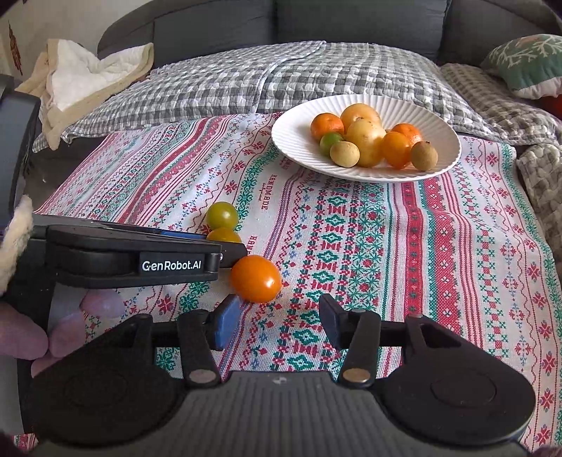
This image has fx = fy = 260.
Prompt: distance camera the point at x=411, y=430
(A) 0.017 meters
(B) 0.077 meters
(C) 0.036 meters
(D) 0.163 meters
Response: C

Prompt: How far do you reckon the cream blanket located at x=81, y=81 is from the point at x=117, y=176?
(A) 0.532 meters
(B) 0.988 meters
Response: B

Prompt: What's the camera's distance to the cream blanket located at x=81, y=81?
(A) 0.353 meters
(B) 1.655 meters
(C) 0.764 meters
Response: C

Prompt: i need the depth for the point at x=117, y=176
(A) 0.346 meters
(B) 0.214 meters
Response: A

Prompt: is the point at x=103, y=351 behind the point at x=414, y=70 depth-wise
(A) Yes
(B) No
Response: B

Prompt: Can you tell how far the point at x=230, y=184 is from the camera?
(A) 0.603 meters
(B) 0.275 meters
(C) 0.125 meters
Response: B

